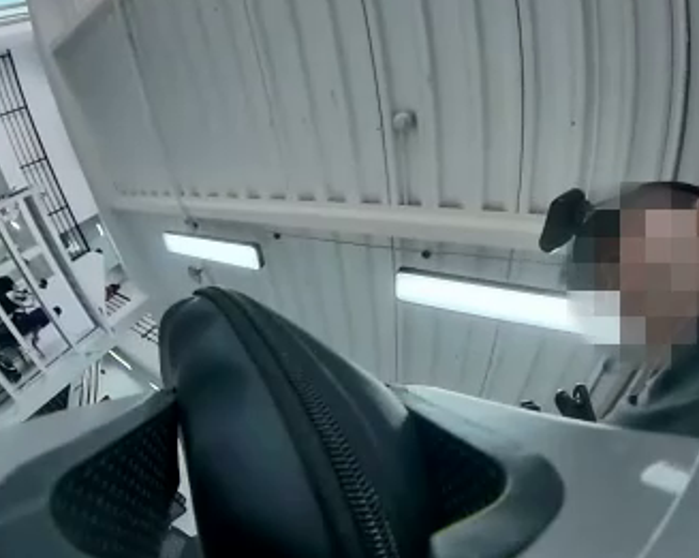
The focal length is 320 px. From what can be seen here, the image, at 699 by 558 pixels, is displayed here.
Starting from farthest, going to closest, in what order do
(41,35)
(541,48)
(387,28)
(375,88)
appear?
(41,35) > (375,88) > (387,28) > (541,48)

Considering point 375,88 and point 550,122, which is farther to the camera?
point 375,88

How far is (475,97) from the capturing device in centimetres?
143.6

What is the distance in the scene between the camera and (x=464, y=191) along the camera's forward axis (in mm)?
1764

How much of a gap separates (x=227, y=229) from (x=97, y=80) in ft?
7.02

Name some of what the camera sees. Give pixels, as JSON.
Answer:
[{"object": "case", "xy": [287, 490]}]

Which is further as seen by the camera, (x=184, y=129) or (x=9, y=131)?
(x=9, y=131)

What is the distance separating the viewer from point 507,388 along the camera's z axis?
2.53 meters

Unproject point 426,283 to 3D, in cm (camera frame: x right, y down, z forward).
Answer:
(41.0, 2.6, 175.5)

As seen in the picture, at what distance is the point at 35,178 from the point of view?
5661 mm

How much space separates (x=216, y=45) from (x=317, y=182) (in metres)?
1.19

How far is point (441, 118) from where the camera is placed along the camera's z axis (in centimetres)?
156.3

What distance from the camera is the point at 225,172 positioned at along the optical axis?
2365 millimetres

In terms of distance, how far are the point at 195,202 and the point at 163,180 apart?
0.59 m

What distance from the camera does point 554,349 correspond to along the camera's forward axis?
84.08 inches

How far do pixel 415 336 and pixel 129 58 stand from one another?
133.70 inches

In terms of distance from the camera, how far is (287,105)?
5.971ft

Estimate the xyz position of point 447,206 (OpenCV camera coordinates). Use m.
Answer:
(0.576, -0.407, 1.853)
